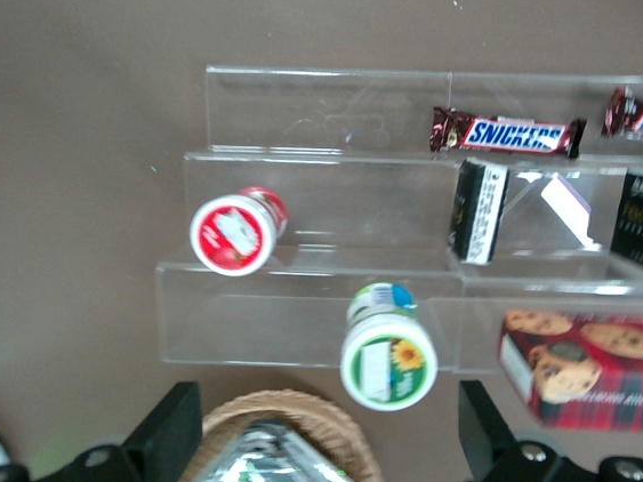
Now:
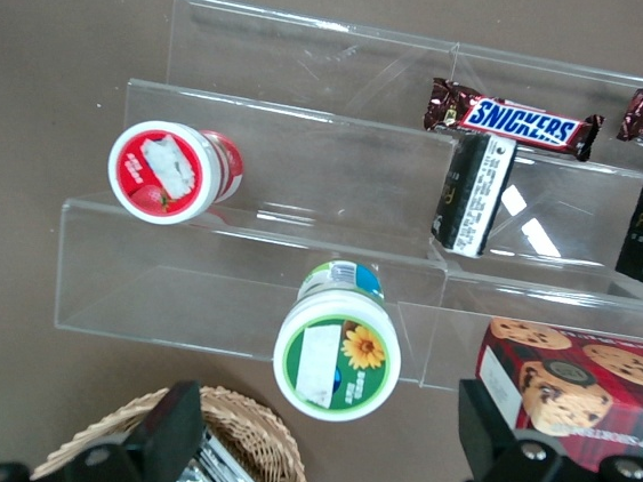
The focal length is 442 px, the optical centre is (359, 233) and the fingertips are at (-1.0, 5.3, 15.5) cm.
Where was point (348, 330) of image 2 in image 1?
[393, 344]
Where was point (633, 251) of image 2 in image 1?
[622, 237]
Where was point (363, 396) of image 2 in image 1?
[411, 390]
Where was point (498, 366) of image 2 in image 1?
[514, 350]
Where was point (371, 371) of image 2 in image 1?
[414, 371]
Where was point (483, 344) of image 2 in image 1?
[501, 333]
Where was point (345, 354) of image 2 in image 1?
[394, 362]
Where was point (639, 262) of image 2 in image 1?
[628, 245]
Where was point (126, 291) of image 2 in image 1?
[213, 327]
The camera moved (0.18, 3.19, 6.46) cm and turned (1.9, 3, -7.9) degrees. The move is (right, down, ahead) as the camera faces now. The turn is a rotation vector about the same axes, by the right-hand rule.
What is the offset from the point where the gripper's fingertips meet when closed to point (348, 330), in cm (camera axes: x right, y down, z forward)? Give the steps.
Match in image 1: (393, 344)
Lens distortion: small
With the camera's turn undone = (393, 344) rotated by (-1.9, -3, 7.9) degrees = (353, 362)
Parallax in y = 362 - 330 = 32 px
Pixels from centre = 362 - 233 = 129 px
Depth = (focal length × move down - pixels from centre × move ahead) / parallax = (442 × 3.19 - 129 × 6.46) / 32 = (1409.98 - 833.34) / 32 = 576.64 / 32 = 18.0 cm
Right of the camera = (x - centre x) × depth / focal length = (348 - 359) × 18.0 / 442 = -0.4 cm
Down from the camera = (y - centre y) × depth / focal length = (330 - 233) × 18.0 / 442 = 4.0 cm
Offset = (right, down, depth) - fingertips = (-0.4, 4.0, 18.0) - (-1.0, 5.3, 15.5) = (0.6, -1.3, 2.5) cm
Would the fingertips close on that exact spot? no
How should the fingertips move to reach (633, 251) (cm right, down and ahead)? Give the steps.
Match in image 1: (622, 237)
Lens distortion: small
With the camera's turn undone = (622, 237) rotated by (-1.9, -3, 7.9) degrees = (588, 285)
Parallax in x = 588 - 633 = -45 px
Pixels from centre = 588 - 359 = 229 px
Depth = (focal length × move right - pixels from centre × move ahead) / parallax = (442 × 0.18 - 229 × 6.46) / (-45) = (79.56 - 1479.34) / (-45) = -1399.78 / (-45) = 31.1 cm
Right of the camera ≈ 19.5 cm
Down from the camera ≈ 1.3 cm
Offset = (right, down, depth) - fingertips = (19.5, 1.3, 31.1) - (-1.0, 5.3, 15.5) = (20.5, -4.0, 15.6) cm
Would the fingertips close on that exact spot? no
